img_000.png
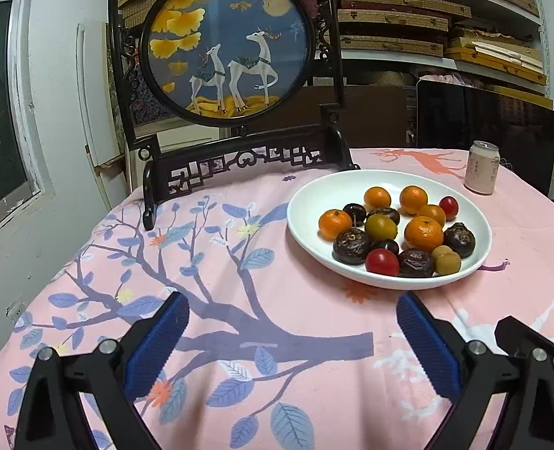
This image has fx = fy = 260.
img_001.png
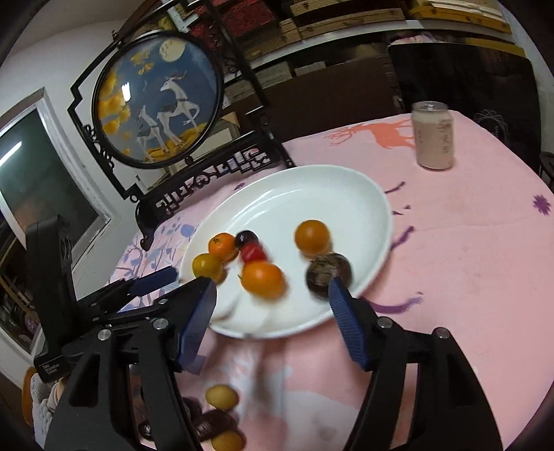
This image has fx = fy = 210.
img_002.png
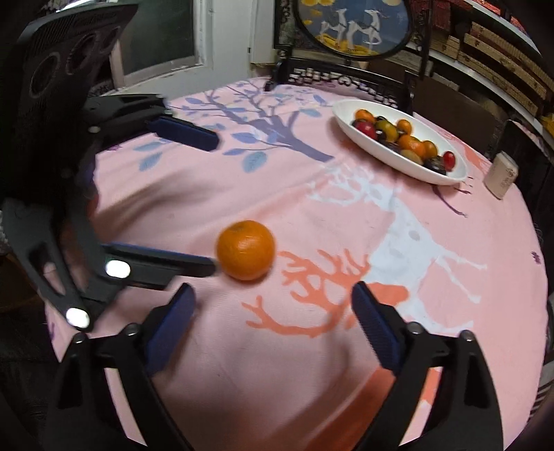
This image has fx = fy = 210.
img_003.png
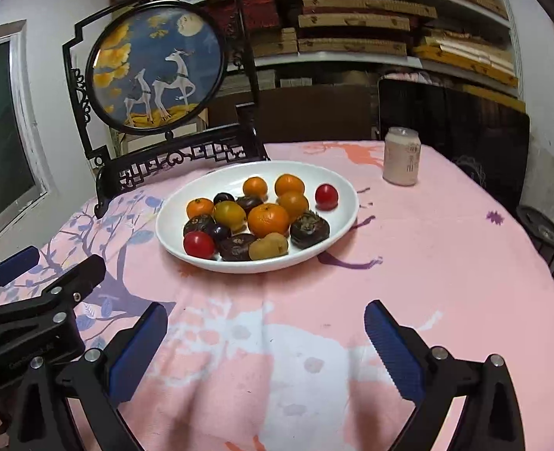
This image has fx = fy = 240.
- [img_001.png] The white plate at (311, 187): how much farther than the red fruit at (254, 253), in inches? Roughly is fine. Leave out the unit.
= 3
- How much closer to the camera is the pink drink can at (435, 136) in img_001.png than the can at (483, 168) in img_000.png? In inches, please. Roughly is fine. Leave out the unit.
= 5
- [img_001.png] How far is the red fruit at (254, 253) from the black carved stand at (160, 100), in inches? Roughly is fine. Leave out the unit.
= 15
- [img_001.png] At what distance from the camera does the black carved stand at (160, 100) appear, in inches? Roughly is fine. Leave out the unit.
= 13
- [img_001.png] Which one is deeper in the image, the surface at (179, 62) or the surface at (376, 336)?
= surface at (179, 62)
